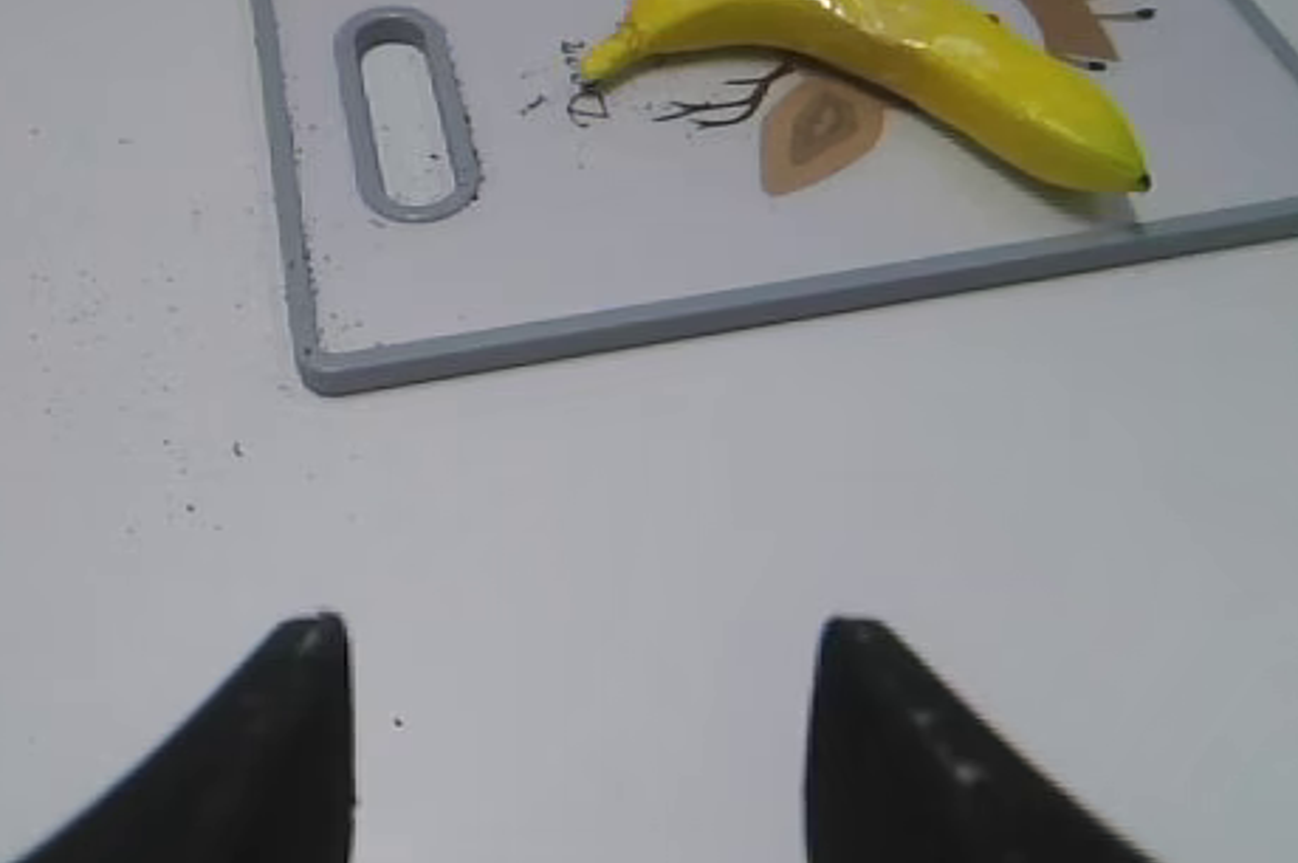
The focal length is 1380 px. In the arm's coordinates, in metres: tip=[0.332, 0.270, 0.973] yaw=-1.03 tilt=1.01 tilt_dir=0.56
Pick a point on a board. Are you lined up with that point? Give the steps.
Board: at (777, 294)
Where the gripper would land if it went straight down: below the picture
Gap right in the picture ≈ 0.061 m
Gap up in the picture ≈ 0.228 m
Picture right, in the arm's axes = (cos(yaw), sin(yaw)) = (cos(-1.03), sin(-1.03)) = (0.515, -0.857)
Picture up, in the arm's axes = (-sin(yaw), cos(yaw)) = (0.857, 0.515)
Move = gap right × picture right + gap up × picture up = 0.061 × (0.515, -0.857) + 0.228 × (0.857, 0.515) = (0.227, 0.065) m
Target = tip + move = (0.332, 0.270) + (0.227, 0.065) = (0.559, 0.335) m
Distance to move = √(0.227² + 0.065²) = 0.236 m
Lined up (within 0.02 m)? 0.236 ≥ 0.02, so no
